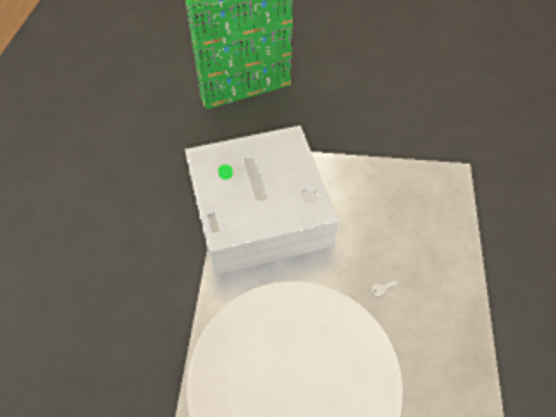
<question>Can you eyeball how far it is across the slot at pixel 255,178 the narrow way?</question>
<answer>about 0.7 inches</answer>
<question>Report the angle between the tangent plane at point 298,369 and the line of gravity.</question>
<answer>about 90 deg</answer>
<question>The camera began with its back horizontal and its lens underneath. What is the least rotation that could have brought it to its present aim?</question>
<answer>about 34 deg</answer>
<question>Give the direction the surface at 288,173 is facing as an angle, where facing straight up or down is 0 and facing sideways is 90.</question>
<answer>about 0 deg</answer>
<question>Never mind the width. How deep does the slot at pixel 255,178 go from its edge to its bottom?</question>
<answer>about 0.2 inches</answer>
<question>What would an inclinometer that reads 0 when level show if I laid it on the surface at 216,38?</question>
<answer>about 90 deg</answer>
